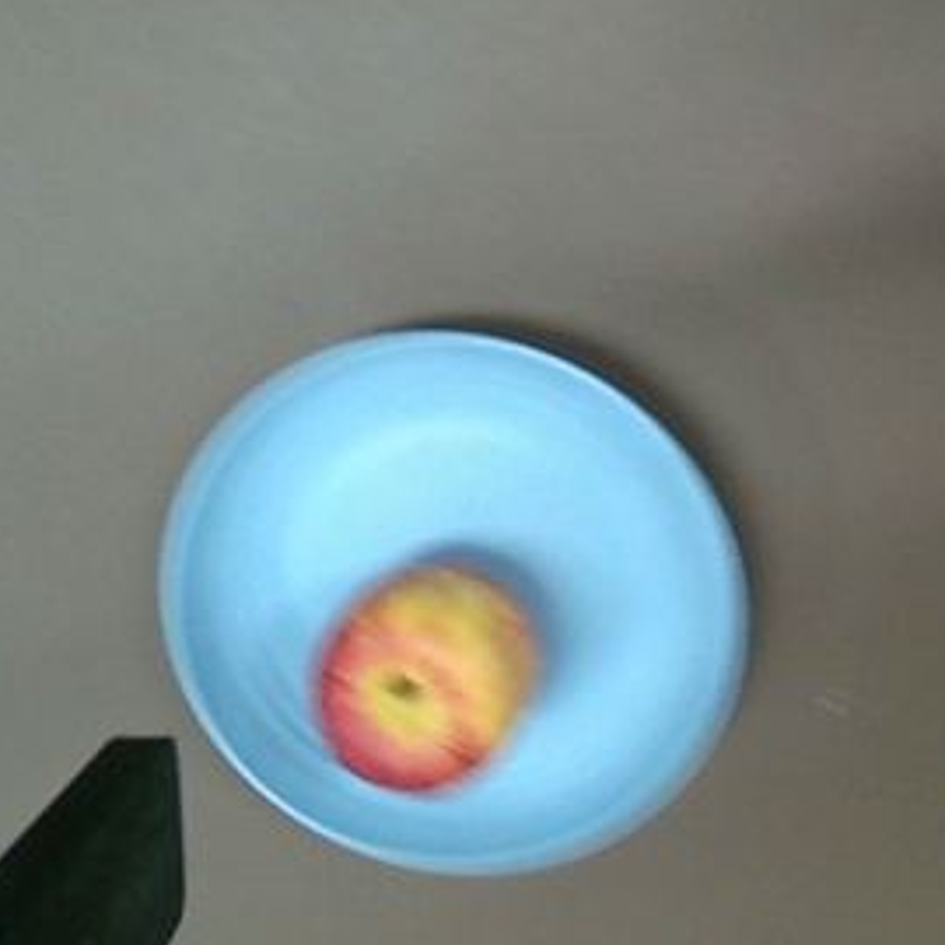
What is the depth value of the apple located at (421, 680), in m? ~0.435 metres.
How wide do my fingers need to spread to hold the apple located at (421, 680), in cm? ~7.5 centimetres.
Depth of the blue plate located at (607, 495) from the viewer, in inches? ~18.8 inches.
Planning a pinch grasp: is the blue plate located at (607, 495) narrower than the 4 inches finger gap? No.
